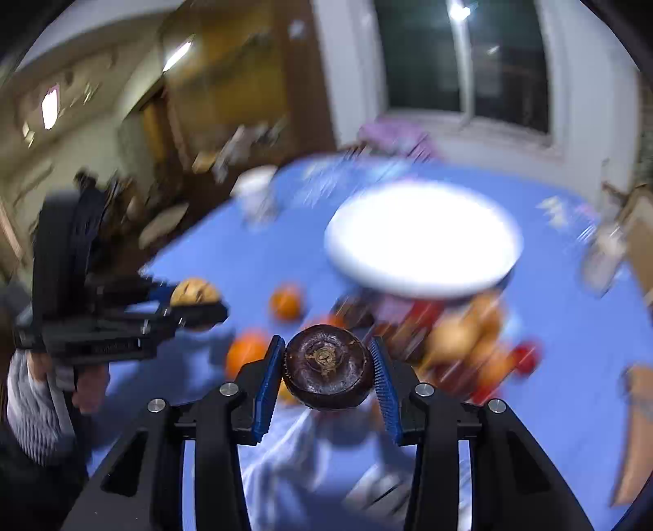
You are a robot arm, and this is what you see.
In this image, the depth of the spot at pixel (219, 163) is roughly 131.2 cm.
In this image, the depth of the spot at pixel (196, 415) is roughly 6.4 cm.
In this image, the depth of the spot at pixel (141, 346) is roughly 11.0 cm.
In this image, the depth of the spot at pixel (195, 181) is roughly 152.3 cm.
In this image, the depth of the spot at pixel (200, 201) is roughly 163.1 cm.
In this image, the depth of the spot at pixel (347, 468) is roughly 14.8 cm.
